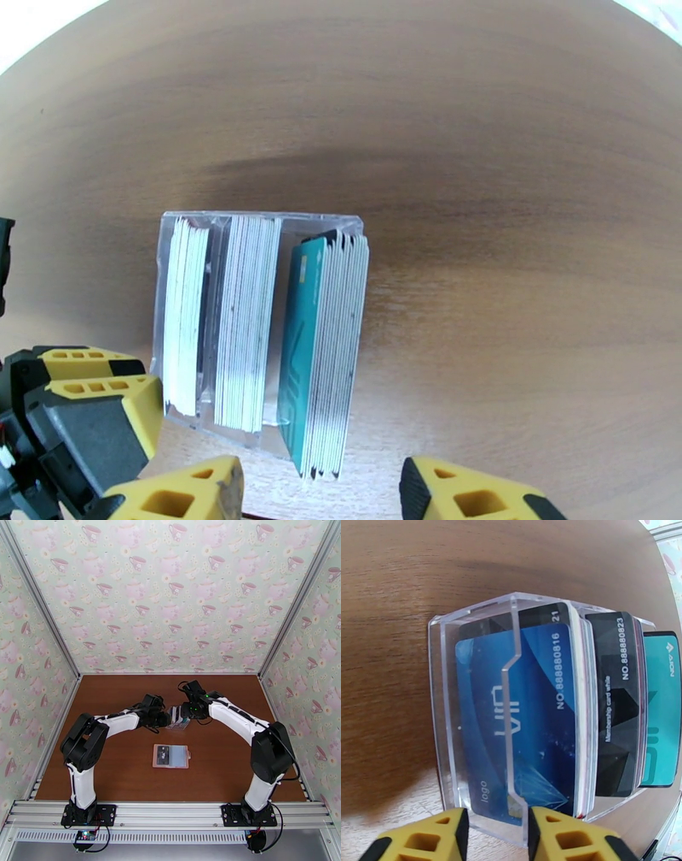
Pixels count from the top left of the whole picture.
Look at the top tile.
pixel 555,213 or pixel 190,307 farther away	Pixel 555,213.
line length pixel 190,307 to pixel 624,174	285 mm.
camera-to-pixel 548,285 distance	186 mm.
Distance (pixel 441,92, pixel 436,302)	129 mm.
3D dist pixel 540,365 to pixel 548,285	48 mm.
